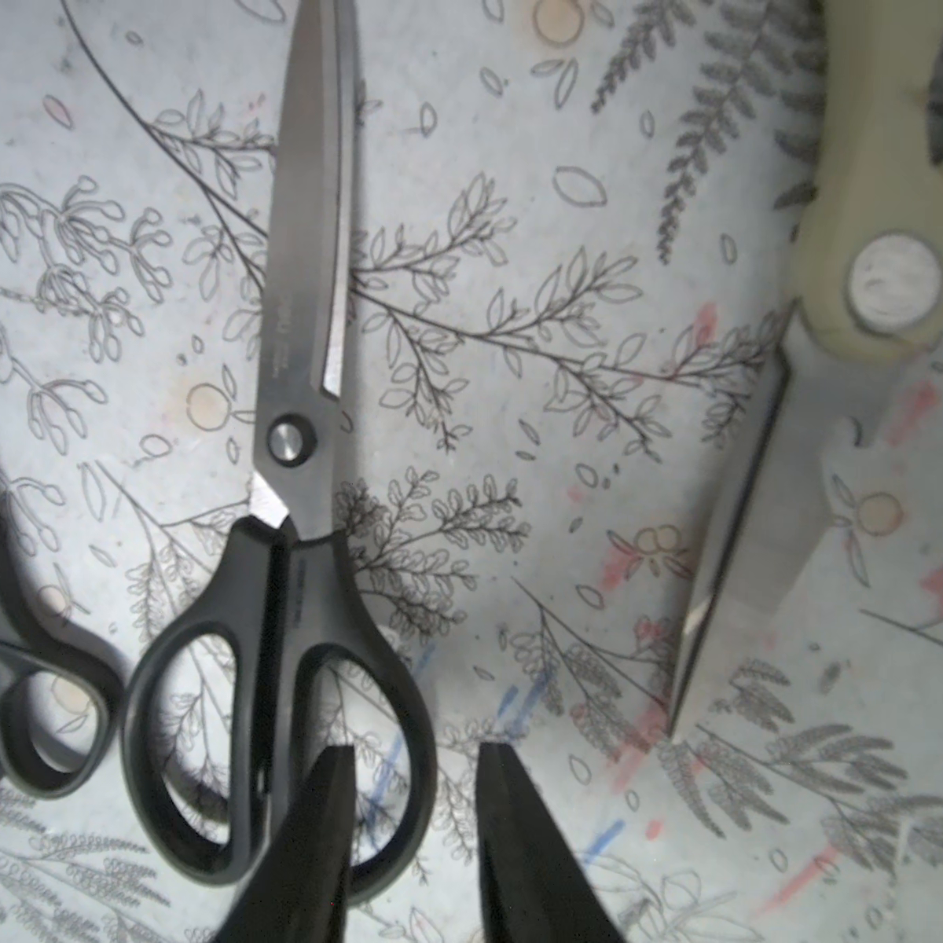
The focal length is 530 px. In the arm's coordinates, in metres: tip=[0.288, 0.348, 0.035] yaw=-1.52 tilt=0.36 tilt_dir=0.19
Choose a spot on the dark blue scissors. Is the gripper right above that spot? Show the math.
Dark blue scissors: pixel (283, 603)
Where the gripper would land: (420, 734)
Error right in the image ≈ -0.027 m
Error up in the image ≈ 0.025 m
Image right, in the arm's axes = (cos(yaw), sin(yaw)) = (cos(-1.52), sin(-1.52)) = (0.051, -0.999)
Image up, in the arm's axes = (-sin(yaw), cos(yaw)) = (0.999, 0.051)
Move = error right × image right + error up × image up = -0.027 × (0.051, -0.999) + 0.025 × (0.999, 0.051) = (0.024, 0.028) m
Goal = tip + move = (0.288, 0.348) + (0.024, 0.028) = (0.312, 0.376) m
Length of the move = √(0.024² + 0.028²) = 0.037 m
Lined up (within 0.02 m)? 0.037 ≥ 0.02, so no
